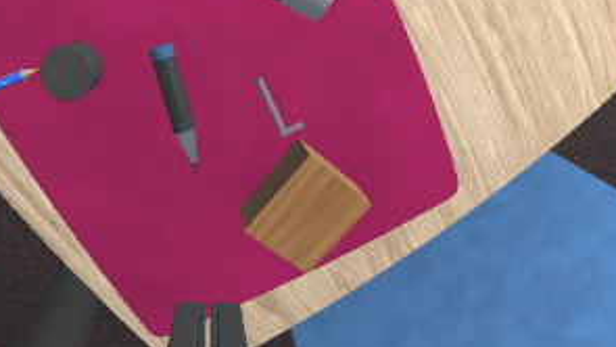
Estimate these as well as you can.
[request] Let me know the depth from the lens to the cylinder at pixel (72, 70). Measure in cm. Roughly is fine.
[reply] about 25 centimeters
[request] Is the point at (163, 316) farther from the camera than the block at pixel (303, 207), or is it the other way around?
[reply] the point at (163, 316)
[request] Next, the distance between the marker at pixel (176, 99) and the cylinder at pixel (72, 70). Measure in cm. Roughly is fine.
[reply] about 7 centimeters
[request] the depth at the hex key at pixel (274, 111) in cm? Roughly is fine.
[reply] about 32 centimeters
